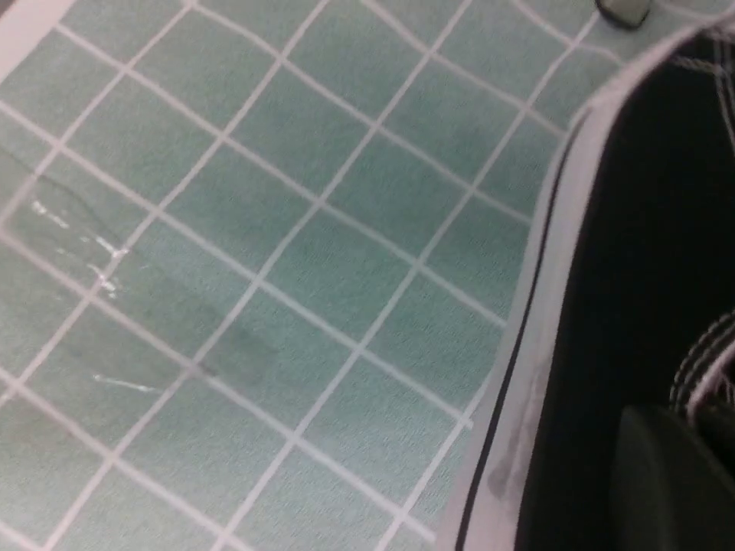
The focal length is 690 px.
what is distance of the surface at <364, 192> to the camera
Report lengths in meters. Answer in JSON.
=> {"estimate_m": 0.283}
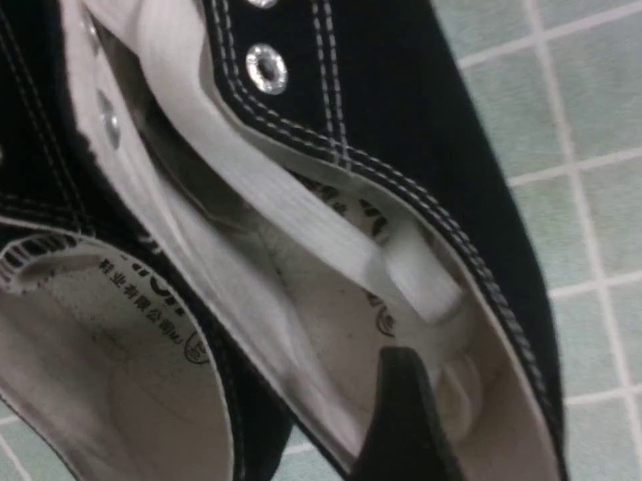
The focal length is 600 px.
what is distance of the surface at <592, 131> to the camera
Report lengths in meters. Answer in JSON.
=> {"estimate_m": 0.184}
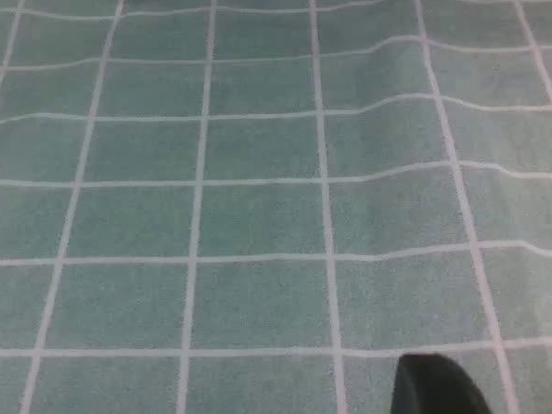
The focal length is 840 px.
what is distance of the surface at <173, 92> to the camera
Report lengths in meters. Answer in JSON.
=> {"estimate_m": 0.362}
